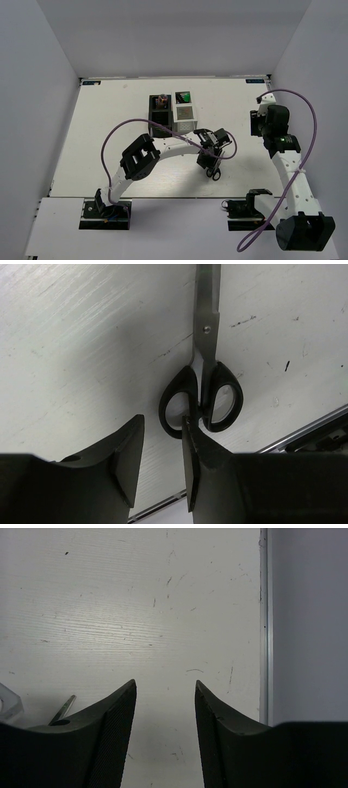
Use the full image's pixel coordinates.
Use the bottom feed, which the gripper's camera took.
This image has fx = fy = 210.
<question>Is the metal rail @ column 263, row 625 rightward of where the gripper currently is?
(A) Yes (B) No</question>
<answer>A</answer>
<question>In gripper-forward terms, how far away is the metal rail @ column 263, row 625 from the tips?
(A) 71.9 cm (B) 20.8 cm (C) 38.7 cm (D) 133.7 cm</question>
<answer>B</answer>
